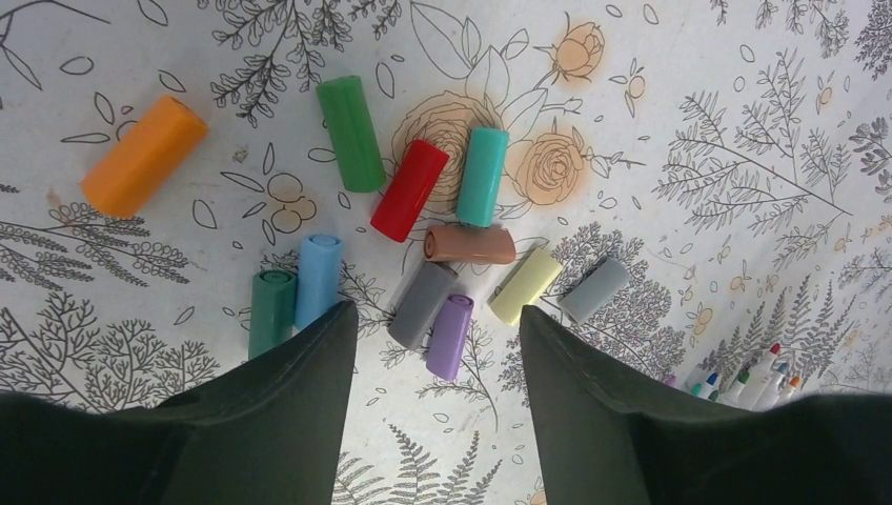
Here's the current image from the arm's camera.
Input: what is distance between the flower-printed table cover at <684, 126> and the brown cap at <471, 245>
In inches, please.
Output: 4.1
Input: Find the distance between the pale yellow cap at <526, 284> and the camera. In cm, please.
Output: 17.0
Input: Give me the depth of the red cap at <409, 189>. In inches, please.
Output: 5.3
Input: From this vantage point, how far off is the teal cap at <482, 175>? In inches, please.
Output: 5.6
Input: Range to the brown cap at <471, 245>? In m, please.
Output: 0.151
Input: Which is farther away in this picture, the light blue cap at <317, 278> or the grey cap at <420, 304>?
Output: grey cap
